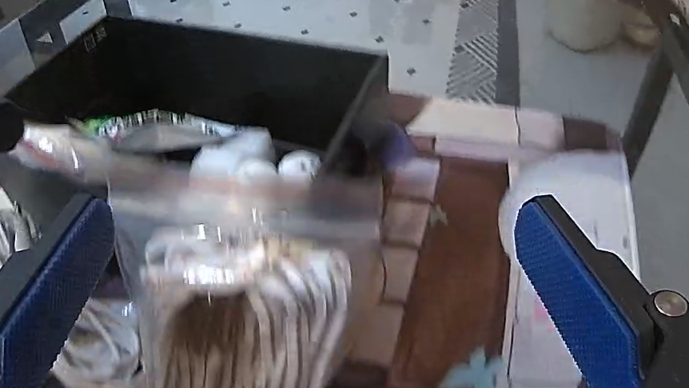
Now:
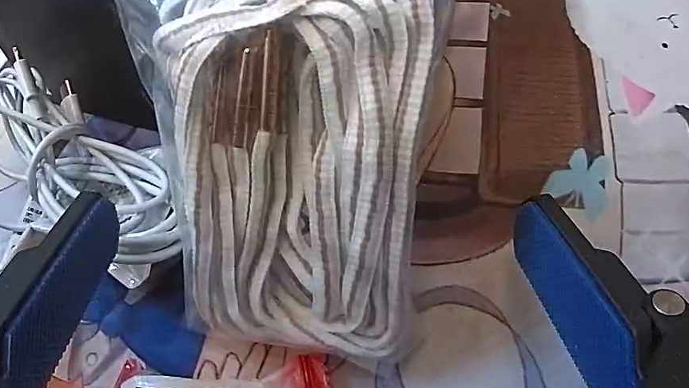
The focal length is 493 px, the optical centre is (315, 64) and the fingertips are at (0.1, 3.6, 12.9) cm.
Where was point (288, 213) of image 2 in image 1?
out of view
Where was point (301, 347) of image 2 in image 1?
out of view
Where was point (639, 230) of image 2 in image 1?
out of view
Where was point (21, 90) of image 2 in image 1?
[13, 229]
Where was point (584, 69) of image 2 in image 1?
[502, 275]
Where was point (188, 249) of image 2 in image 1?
out of view
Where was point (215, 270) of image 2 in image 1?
out of view
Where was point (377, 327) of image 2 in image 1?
out of view
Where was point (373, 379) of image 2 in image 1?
out of view
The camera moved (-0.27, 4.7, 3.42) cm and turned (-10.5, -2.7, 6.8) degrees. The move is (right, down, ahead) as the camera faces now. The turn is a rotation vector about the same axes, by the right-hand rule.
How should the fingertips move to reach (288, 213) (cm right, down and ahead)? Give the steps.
In image 1: out of view, so can't triangulate
Estimated depth ≈ 10.7 cm
Right of the camera = (x - centre x) · depth / focal length = (288 - 315) · 10.7 / 493 = -0.6 cm
Down from the camera = (y - centre y) · depth / focal length = (213 - 64) · 10.7 / 493 = 3.2 cm
Offset = (right, down, depth) - fingertips = (-0.6, 3.2, 10.7) - (0.1, 3.6, 12.9) = (-0.7, -0.4, -2.2) cm
Between the fingers? yes
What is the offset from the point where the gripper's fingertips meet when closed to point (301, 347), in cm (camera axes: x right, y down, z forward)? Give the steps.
In image 1: out of view, so can't triangulate
Estimated depth ≈ 11.7 cm
Right of the camera ≈ -0.4 cm
Down from the camera ≈ 7.6 cm
Offset = (right, down, depth) - fingertips = (-0.4, 7.6, 11.7) - (0.1, 3.6, 12.9) = (-0.5, 4.0, -1.2) cm
Between the fingers? no
